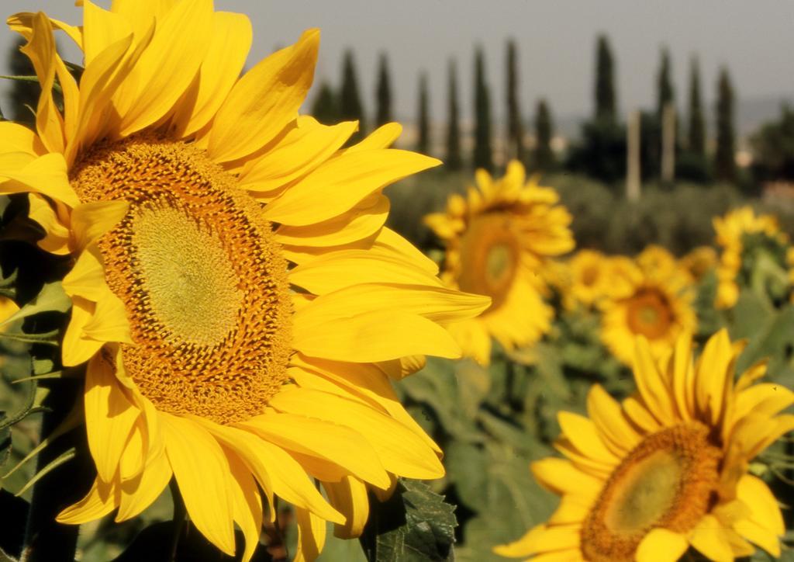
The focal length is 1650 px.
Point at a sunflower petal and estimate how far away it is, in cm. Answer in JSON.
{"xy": [370, 427], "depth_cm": 82.1}
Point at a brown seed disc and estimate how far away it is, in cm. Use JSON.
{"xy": [192, 279], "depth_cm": 82.2}
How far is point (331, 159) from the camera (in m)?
0.829
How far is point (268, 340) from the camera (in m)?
0.827
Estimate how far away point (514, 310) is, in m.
1.091
